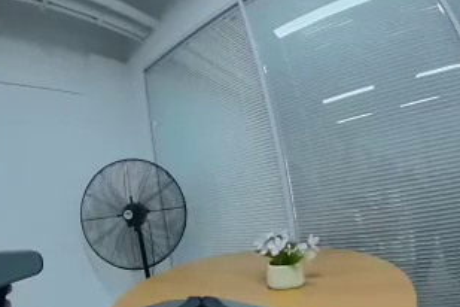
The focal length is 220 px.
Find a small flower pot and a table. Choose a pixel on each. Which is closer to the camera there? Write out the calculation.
Small flower pot: at (285, 270), depth ≈ 66.3 cm
Table: at (349, 289), depth ≈ 55.2 cm
Compare the depths: 55.2 < 66.3
Closer: table
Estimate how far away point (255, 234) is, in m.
1.359
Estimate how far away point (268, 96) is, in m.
1.244
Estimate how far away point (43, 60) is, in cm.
152.9
